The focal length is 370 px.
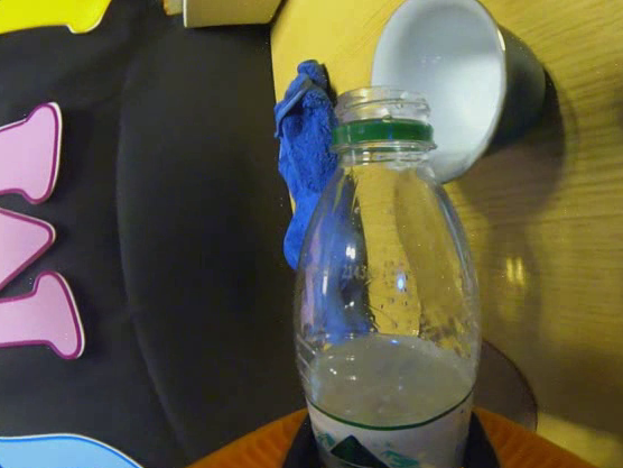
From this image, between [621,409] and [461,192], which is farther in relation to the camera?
[461,192]

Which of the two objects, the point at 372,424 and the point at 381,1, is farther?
the point at 381,1

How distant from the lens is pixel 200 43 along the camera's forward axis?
0.48 m

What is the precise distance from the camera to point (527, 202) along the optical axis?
0.437 ft

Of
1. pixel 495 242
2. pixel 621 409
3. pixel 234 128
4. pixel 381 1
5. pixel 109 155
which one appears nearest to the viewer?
pixel 621 409

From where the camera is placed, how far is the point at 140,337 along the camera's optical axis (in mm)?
405

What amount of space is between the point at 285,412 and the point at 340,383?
0.46m

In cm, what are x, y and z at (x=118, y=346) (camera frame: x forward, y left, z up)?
(38.8, 25.2, -15.0)

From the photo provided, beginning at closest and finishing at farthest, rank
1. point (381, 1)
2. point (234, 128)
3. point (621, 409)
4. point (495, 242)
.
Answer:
point (621, 409) → point (495, 242) → point (381, 1) → point (234, 128)

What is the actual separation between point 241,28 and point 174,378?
60.9 cm

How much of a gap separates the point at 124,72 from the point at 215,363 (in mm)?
474

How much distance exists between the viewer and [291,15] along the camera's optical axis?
0.43 meters

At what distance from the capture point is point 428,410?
3.38 inches

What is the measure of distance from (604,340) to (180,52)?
0.61 m

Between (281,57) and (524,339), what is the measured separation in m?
0.51

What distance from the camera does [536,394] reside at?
134mm

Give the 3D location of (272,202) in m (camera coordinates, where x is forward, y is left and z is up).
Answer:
(0.517, 0.057, 0.051)

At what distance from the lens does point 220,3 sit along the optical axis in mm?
422

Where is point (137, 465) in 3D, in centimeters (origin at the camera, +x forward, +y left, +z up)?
(35.2, 26.6, -34.2)

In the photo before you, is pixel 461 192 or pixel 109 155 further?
pixel 109 155

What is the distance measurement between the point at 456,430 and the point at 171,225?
428mm

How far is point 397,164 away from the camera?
3.71 inches

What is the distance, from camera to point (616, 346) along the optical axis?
9.4 centimetres
